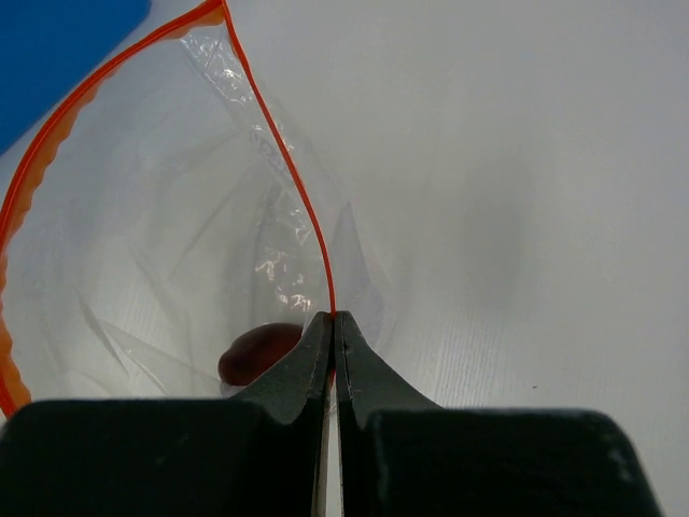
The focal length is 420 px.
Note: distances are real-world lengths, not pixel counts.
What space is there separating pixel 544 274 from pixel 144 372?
1.126 feet

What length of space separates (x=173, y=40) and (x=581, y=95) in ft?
1.228

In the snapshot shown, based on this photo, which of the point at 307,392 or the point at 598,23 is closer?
the point at 307,392

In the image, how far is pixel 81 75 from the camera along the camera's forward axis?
0.392m

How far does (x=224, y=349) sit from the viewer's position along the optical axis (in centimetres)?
34.7

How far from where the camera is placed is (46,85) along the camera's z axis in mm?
369

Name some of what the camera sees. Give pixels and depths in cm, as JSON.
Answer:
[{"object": "crinkled zip-top bag", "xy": [162, 248], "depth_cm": 36.9}]

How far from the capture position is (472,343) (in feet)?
1.128

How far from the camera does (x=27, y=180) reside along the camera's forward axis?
1.241 ft

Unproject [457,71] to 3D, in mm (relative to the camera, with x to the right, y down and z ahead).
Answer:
(102, -172, 378)

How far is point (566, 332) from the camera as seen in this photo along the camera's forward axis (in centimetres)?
34.1

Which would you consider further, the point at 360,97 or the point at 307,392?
the point at 360,97

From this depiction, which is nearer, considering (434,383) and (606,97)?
(434,383)

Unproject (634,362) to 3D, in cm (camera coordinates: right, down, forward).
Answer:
(23.3, 8.0, 33.4)

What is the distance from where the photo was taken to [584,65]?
37.3 cm

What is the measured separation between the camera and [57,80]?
0.373 m

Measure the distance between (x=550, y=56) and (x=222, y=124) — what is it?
0.302 meters

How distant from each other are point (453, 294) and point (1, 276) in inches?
15.15
